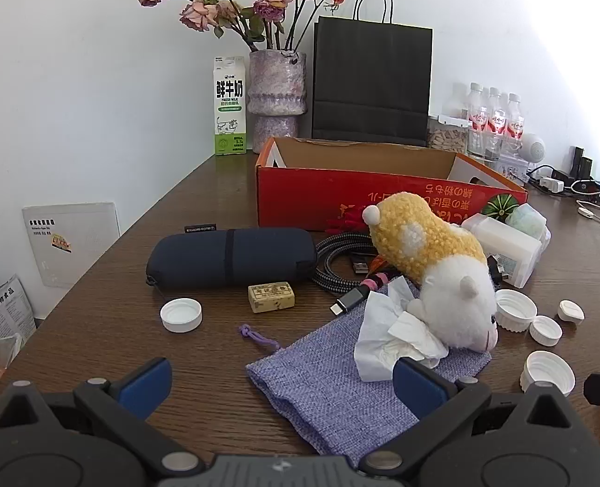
From where the picture was taken, the spot at pixel (64,210) is about 94.9 cm away.
The depth at the spot at pixel (338,291) is 27.3 cm.
The camera sees the spot at pixel (354,37) at a depth of 66.3 cm.
When the spot at pixel (49,405) and the spot at pixel (536,55) are compared by distance to the camera, the closer is the spot at pixel (49,405).
The distance from the camera to the spot at pixel (203,214) is 43.5 cm.
